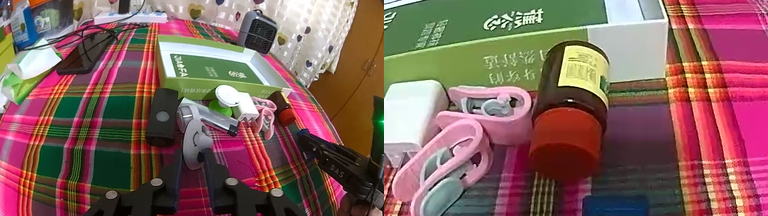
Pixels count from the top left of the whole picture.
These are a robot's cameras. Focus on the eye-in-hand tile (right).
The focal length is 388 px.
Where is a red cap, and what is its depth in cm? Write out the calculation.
Position in the image: (566, 143)
Opposite edges: (561, 181), (570, 107)
Size in the image = sqrt((570 - 561)^2 + (181 - 107)^2) = 75 px
Actual size: about 2.9 cm
Distance = focal length * actual size / size in the image = 388 * 2.9 / 75 = 15.0 cm
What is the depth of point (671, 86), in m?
0.190
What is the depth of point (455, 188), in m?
0.146
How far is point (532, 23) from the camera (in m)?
0.234
